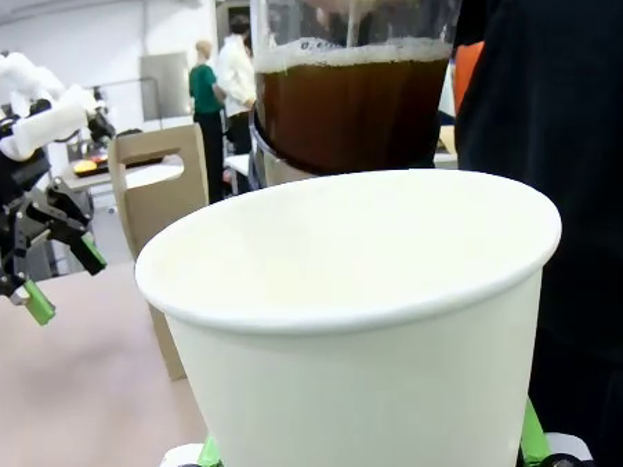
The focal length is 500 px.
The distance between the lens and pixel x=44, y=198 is 17 inches.
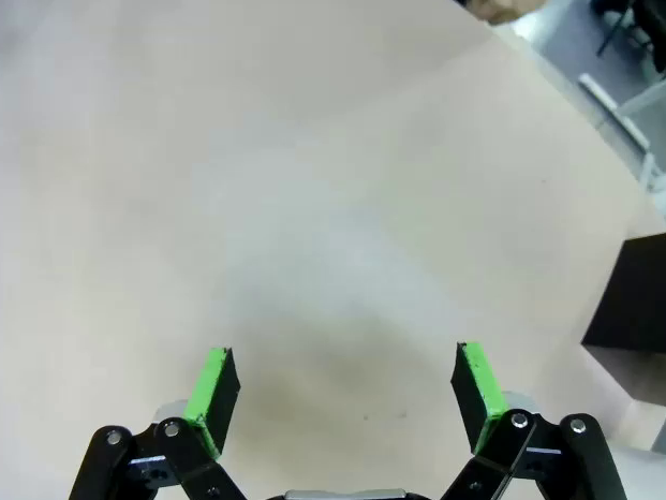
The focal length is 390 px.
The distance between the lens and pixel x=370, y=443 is 10 inches.
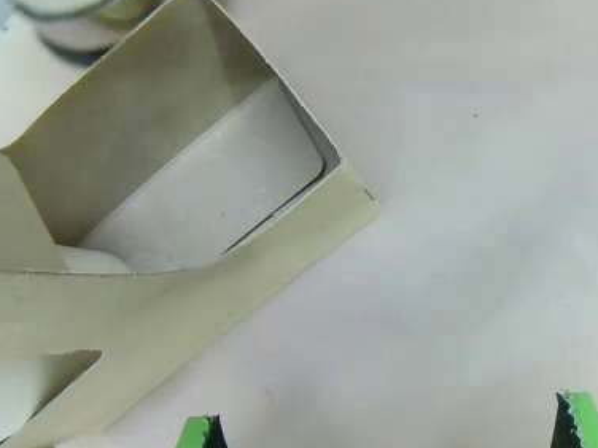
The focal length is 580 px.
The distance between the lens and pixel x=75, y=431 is 10 inches.
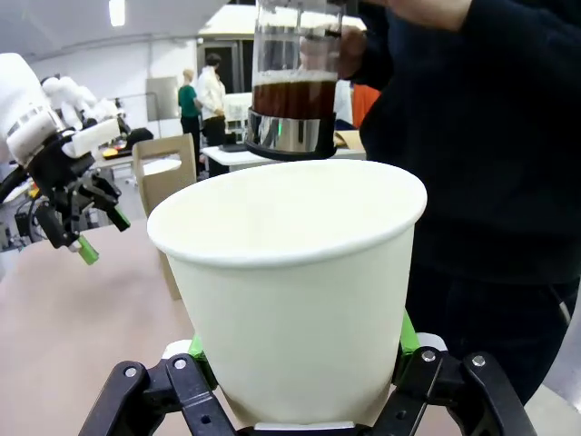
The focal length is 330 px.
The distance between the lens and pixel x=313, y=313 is 3 inches.
